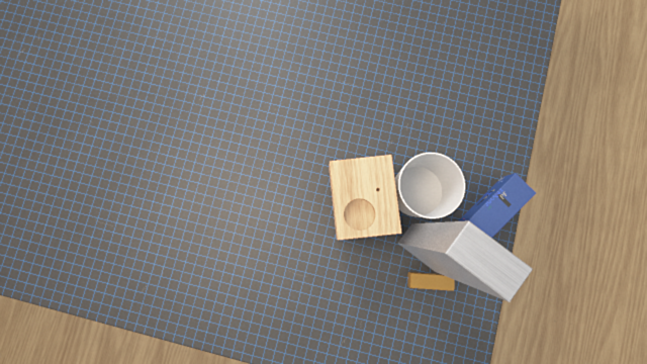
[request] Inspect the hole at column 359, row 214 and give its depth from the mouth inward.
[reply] 1cm
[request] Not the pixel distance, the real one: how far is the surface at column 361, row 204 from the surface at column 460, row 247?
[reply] 15cm
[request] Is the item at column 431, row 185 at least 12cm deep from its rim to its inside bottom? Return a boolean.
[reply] false
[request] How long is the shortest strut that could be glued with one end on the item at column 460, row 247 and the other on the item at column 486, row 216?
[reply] 2cm
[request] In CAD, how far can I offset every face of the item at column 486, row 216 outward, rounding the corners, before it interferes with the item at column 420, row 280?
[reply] 4cm
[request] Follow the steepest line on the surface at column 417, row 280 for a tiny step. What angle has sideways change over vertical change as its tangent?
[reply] 89 degrees
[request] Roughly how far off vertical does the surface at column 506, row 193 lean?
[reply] 90 degrees
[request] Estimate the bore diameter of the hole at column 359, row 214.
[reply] 3cm
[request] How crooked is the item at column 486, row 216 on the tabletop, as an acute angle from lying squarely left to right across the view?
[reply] 44 degrees
